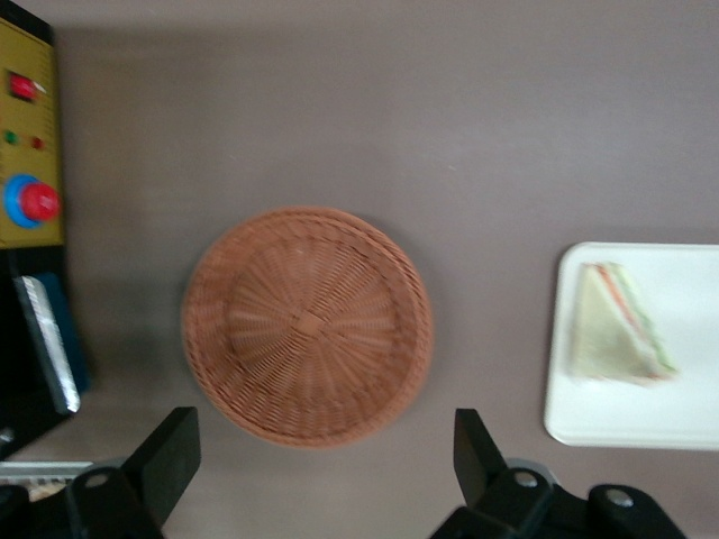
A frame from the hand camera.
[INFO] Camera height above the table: 54.4 centimeters.
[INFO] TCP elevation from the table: 39.2 centimeters.
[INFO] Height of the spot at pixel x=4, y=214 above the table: 10.9 centimeters.
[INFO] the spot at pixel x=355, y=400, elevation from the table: 2.5 centimeters.
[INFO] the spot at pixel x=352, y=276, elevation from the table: 1.8 centimeters.
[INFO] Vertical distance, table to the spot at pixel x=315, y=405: 2.1 centimeters.
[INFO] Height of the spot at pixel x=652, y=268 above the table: 0.0 centimeters.
